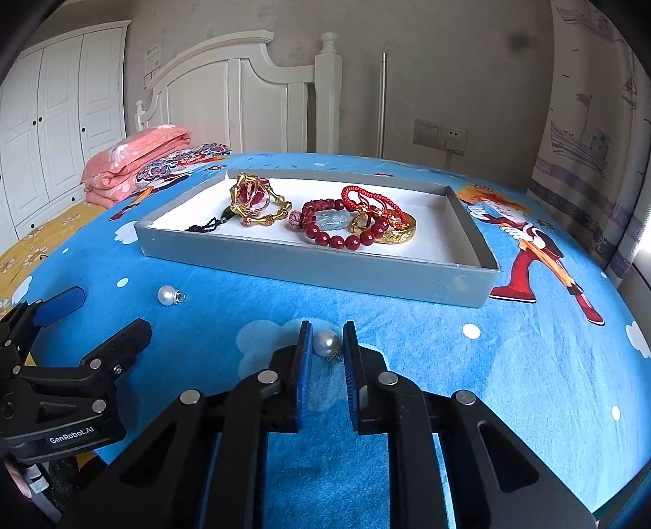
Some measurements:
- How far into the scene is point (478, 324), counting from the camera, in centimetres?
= 13.9
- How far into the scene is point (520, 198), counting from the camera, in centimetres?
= 39.5
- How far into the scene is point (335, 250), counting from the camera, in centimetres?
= 14.8
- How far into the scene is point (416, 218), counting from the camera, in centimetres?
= 25.1
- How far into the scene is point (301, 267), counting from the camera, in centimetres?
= 16.0
